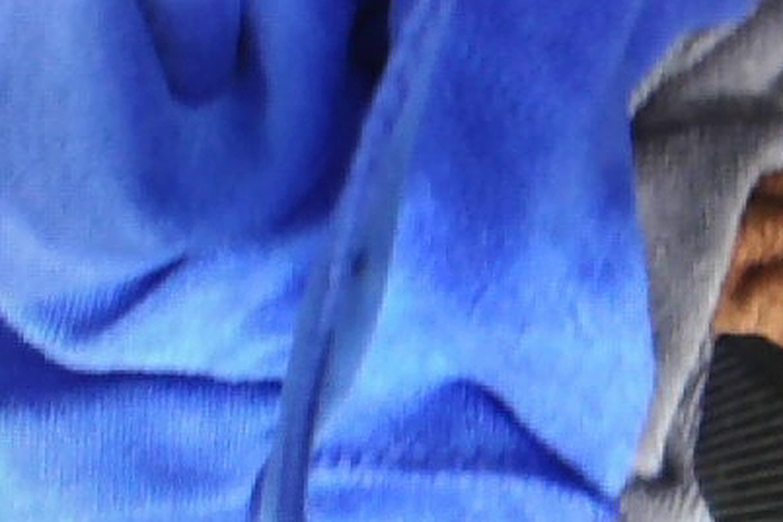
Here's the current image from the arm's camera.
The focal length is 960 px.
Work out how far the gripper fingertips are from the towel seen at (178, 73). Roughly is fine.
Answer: 2 in
